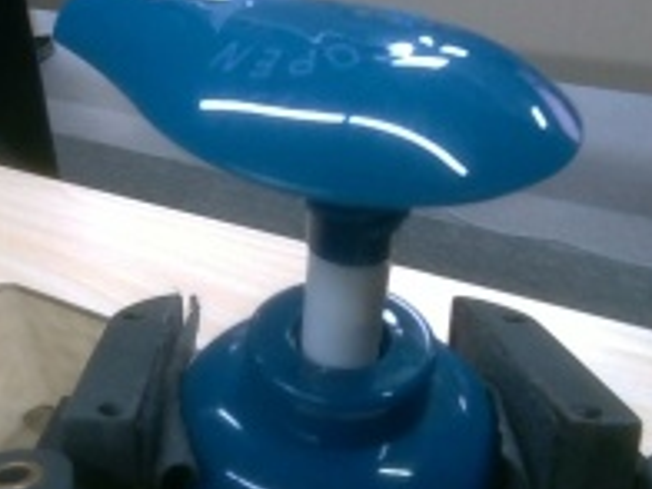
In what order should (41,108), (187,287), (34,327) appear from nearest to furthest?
(34,327) → (187,287) → (41,108)

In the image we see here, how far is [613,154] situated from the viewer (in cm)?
189.6

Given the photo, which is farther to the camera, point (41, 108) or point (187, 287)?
point (41, 108)

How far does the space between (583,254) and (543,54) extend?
16.22 inches

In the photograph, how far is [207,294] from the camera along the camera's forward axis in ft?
1.385

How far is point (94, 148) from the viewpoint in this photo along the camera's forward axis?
1.938 metres

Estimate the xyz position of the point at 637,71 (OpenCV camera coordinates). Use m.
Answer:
(0.555, -0.308, 1.395)

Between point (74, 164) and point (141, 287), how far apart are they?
1.566 metres

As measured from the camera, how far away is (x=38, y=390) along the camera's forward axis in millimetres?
331

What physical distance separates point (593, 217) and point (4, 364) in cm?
154.3

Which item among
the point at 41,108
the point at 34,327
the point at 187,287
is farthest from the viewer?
the point at 41,108

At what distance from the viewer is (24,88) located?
1320mm

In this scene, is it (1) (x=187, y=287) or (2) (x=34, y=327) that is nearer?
(2) (x=34, y=327)

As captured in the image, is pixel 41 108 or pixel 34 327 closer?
pixel 34 327

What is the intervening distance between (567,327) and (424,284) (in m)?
0.082

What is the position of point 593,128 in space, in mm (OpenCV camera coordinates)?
(698, -302, 2018)

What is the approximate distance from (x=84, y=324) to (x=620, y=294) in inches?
52.71

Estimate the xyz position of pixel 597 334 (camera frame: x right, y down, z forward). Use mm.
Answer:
(142, 48, 395)

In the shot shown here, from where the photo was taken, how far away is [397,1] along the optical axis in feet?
4.897

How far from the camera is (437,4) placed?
147.1 centimetres

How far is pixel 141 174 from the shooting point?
1821mm

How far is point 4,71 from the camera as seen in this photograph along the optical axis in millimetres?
1296

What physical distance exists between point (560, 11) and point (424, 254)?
516 millimetres
